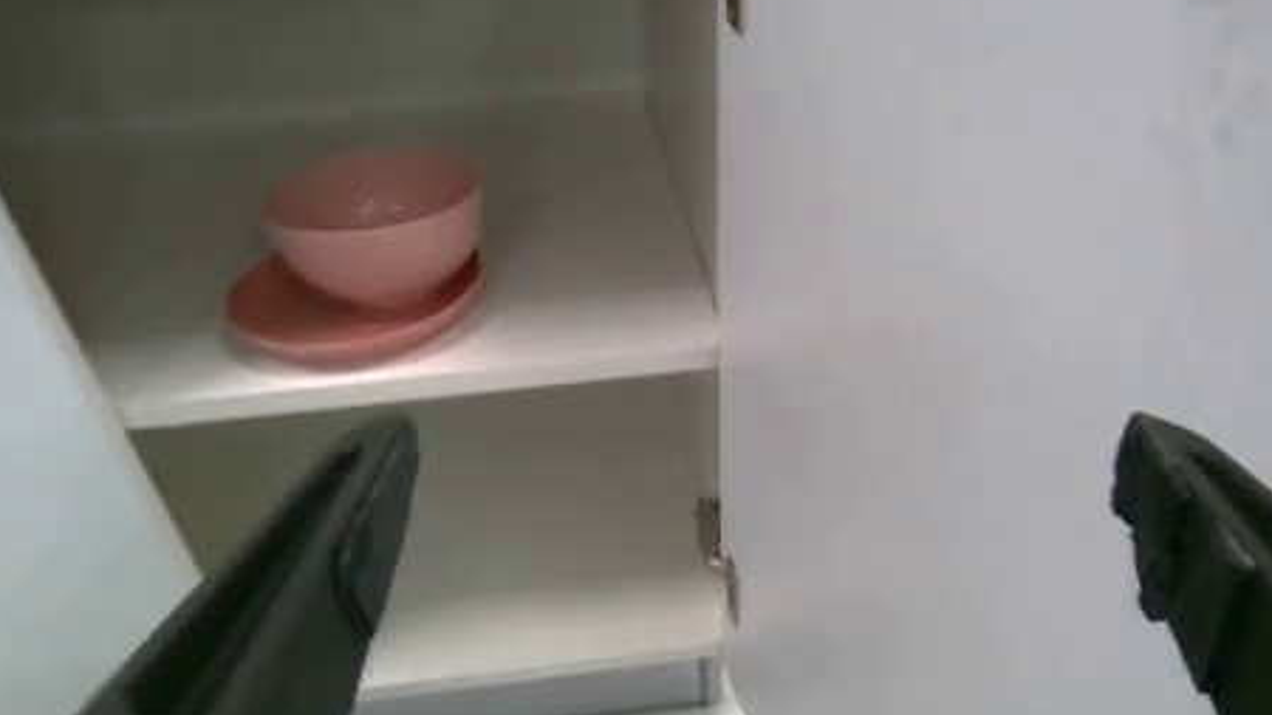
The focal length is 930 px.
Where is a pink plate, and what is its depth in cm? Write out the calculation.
Position in the image: (306, 326)
Edge pixels: (227, 310), (464, 310)
Span in pixels = 464 - 227 = 237 px
True span ≈ 15.5 cm
Distance = focal length × true span / span in pixels = 930 × 15.5 / 237 = 60.8 cm
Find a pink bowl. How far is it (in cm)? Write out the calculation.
Position in the image: (377, 238)
Edge pixels: (272, 228), (479, 228)
Span in pixels = 479 - 272 = 207 px
True span ≈ 12.2 cm
Distance = focal length × true span / span in pixels = 930 × 12.2 / 207 = 54.8 cm
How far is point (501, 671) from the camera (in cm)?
75.1
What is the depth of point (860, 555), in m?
0.442
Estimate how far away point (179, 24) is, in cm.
83.4
